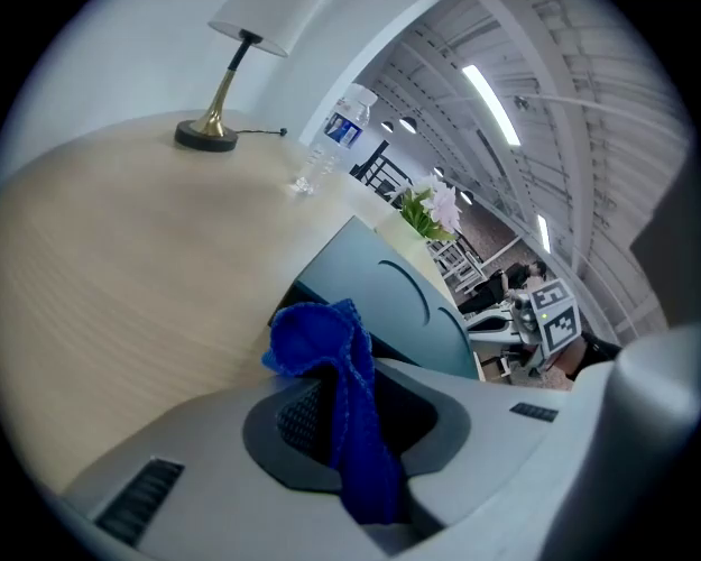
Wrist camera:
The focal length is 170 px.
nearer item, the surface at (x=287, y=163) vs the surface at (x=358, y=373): the surface at (x=358, y=373)
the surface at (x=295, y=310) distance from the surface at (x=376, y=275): 77 mm
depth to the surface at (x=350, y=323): 93 mm
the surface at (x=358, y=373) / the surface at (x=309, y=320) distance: 41 mm
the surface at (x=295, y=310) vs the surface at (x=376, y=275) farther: the surface at (x=376, y=275)
